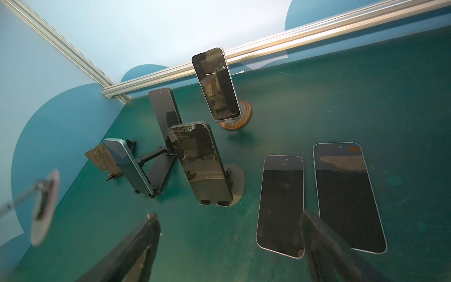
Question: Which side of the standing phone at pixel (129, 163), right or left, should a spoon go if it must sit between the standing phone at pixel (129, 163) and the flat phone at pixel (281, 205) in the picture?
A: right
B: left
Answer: A

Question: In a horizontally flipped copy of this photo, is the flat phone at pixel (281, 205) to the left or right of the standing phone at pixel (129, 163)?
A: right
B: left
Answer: B

